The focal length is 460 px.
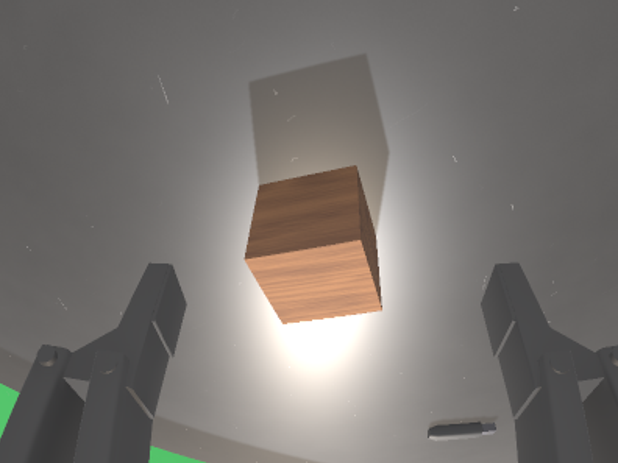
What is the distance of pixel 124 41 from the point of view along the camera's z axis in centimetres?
12.3

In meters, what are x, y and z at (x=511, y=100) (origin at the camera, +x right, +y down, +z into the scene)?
(0.064, -0.041, 0.131)

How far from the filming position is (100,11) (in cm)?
11.6

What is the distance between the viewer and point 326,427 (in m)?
0.32

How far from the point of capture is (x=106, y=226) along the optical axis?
0.18 metres

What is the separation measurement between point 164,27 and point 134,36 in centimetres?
1.0

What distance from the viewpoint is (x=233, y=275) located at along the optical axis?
197mm

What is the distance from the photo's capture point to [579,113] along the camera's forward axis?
131mm

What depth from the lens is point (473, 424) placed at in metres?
0.31

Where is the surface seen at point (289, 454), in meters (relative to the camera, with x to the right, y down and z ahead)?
(-0.019, 0.200, 0.375)

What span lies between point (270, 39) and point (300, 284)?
2.95 inches

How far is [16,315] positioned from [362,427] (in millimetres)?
254

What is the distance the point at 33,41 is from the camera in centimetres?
12.2
